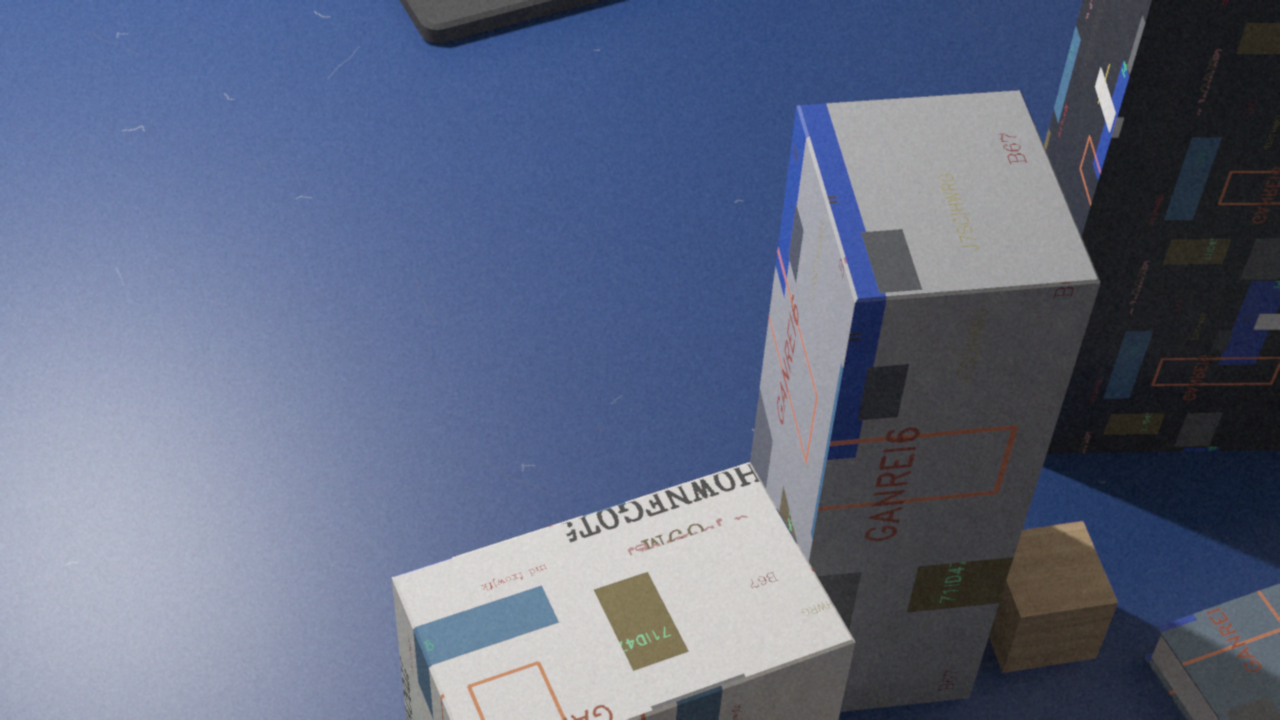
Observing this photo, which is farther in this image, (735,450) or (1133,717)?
(735,450)

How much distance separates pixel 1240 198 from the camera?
64.1cm

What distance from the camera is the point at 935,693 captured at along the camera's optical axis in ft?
2.172

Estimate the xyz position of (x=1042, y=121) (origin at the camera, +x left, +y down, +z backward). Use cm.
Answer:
(-18.3, -10.9, -87.1)

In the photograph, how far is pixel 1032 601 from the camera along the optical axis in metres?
0.654

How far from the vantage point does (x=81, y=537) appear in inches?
27.53

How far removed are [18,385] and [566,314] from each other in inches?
8.54

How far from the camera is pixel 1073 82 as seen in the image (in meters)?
0.659

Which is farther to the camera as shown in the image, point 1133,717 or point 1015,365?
point 1133,717

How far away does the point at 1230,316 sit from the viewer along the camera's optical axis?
2.251ft

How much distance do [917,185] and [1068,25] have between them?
0.422 m

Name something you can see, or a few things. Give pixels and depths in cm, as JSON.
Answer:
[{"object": "block", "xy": [1052, 600], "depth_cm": 65.5}]

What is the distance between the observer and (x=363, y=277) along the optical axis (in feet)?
2.594

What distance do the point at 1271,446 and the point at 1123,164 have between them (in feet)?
0.579

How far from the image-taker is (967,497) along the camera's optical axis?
0.576 meters

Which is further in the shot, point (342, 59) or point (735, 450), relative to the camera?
point (342, 59)

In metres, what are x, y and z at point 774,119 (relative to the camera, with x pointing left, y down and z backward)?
(-0.061, -0.109, -0.865)

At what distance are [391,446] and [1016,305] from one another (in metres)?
0.299
